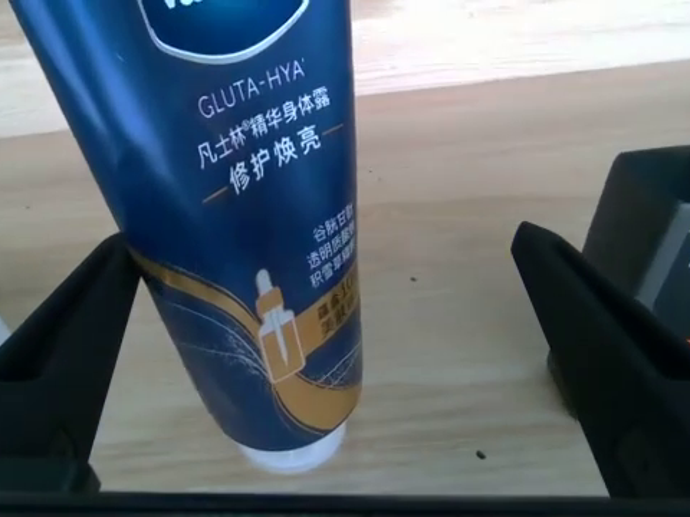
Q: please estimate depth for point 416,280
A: About 260 mm.
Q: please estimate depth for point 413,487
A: About 173 mm.
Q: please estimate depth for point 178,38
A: About 72 mm.
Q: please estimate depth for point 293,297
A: About 116 mm.
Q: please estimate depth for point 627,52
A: About 477 mm.
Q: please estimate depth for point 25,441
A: About 64 mm.
